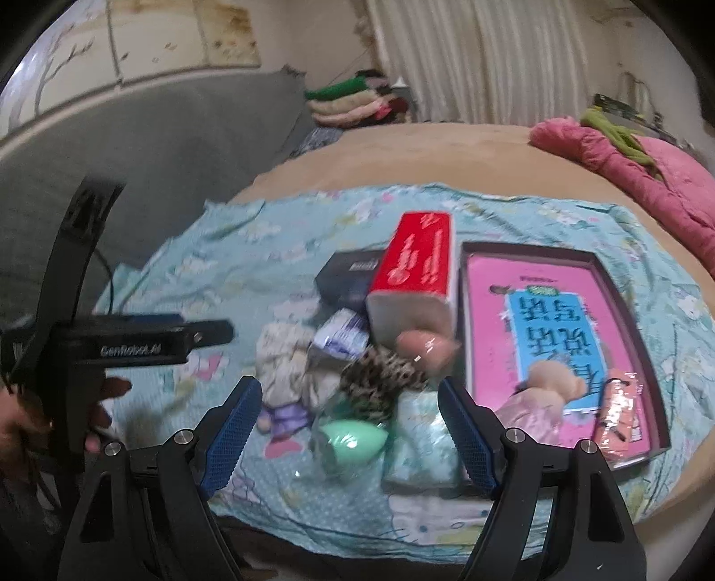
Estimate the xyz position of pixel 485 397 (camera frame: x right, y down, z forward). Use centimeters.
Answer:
(12.1, 8.3, 22.1)

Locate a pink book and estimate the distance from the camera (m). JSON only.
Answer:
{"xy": [554, 322], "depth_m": 0.258}

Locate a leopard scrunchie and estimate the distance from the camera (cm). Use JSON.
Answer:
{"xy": [380, 380], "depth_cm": 21.0}

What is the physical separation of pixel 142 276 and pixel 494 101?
9.891 ft

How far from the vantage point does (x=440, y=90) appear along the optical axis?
195.9 cm

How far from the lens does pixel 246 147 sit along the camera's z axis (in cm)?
98.9

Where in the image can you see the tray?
(605,298)

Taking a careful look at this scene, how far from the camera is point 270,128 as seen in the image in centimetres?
113.7

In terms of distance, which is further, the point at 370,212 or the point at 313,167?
the point at 313,167

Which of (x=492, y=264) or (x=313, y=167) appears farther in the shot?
(x=313, y=167)

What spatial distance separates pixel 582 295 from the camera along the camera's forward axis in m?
0.274

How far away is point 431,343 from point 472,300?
12.5 centimetres

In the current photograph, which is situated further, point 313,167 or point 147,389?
point 313,167

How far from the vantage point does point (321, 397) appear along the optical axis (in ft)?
0.721

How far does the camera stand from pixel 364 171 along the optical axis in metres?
0.766

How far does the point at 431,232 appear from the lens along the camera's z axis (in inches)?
11.65

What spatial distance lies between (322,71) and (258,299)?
272.1cm

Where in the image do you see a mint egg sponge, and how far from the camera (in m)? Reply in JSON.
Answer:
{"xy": [353, 440], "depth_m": 0.187}

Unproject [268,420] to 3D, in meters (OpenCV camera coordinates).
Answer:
(-0.079, 0.108, 0.235)

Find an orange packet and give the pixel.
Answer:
(619, 416)

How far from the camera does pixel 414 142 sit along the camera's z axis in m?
1.001

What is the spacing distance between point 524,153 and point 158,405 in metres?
1.242

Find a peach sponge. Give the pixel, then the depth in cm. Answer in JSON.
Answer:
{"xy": [425, 347], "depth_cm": 21.8}
